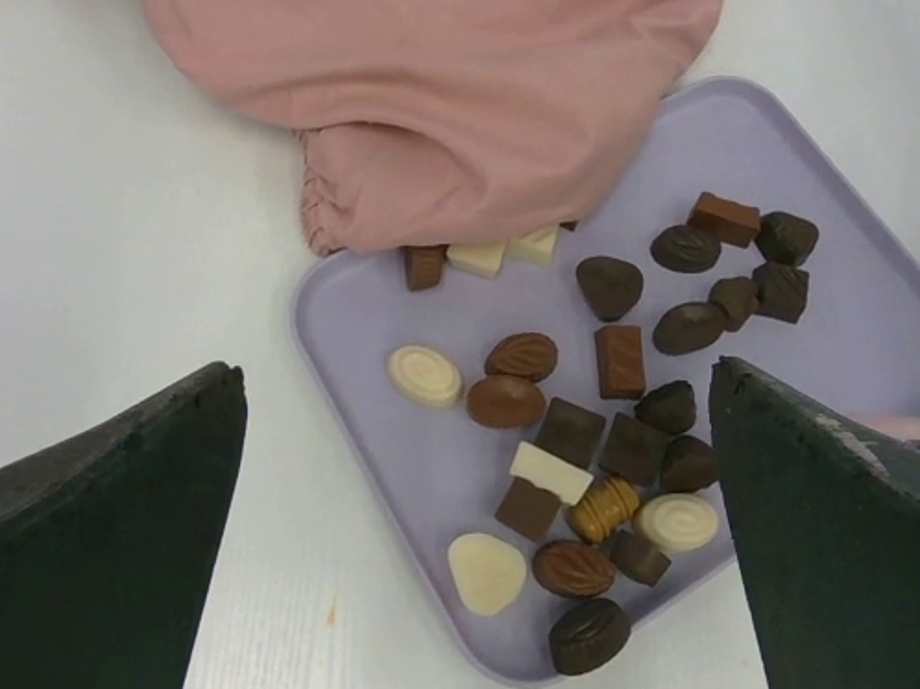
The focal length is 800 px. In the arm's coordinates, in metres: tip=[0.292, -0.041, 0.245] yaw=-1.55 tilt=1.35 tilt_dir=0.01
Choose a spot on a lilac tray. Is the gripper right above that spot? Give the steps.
Lilac tray: at (878, 351)
Spot straight below the gripper: (443, 551)
Gap right in the picture ~ 0.225 m
Gap up in the picture ~ 0.099 m
Picture right, in the arm's axes = (cos(yaw), sin(yaw)) = (cos(-1.55), sin(-1.55)) = (0.021, -1.000)
Picture up, in the arm's axes = (-sin(yaw), cos(yaw)) = (1.000, 0.021)
Move = gap right * picture right + gap up * picture up = 0.225 * (0.021, -1.000) + 0.099 * (1.000, 0.021) = (0.104, -0.223) m
Target = tip + move = (0.292, -0.041) + (0.104, -0.223) = (0.396, -0.264) m
Distance to move = sqrt(0.104**2 + (-0.223)**2) = 0.246 m
Lined up (within 0.02 m)? 0.246 >= 0.02, so no
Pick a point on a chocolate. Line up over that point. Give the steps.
Chocolate: at (606, 274)
Spot straight below the gripper: (443, 551)
Gap right in the picture ~ 0.078 m
Gap up in the picture ~ 0.127 m
Picture right, in the arm's axes = (cos(yaw), sin(yaw)) = (cos(-1.55), sin(-1.55)) = (0.021, -1.000)
Picture up, in the arm's axes = (-sin(yaw), cos(yaw)) = (1.000, 0.021)
Move = gap right * picture right + gap up * picture up = 0.078 * (0.021, -1.000) + 0.127 * (1.000, 0.021) = (0.129, -0.075) m
Target = tip + move = (0.292, -0.041) + (0.129, -0.075) = (0.421, -0.116) m
Distance to move = sqrt(0.129**2 + (-0.075)**2) = 0.149 m
Lined up to begin with (within 0.02 m)? 0.149 >= 0.02, so no
